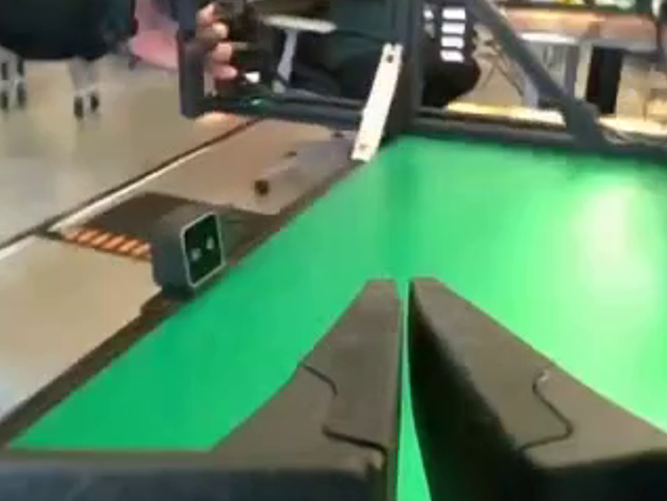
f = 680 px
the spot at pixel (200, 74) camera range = 60.4 cm
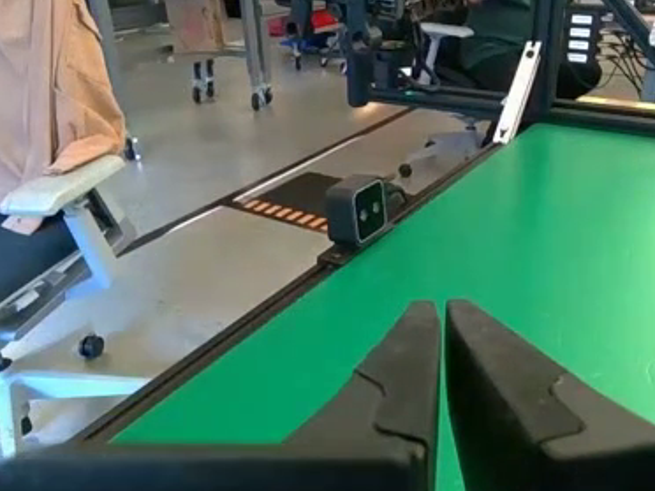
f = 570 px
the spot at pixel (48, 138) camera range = 93.5 cm
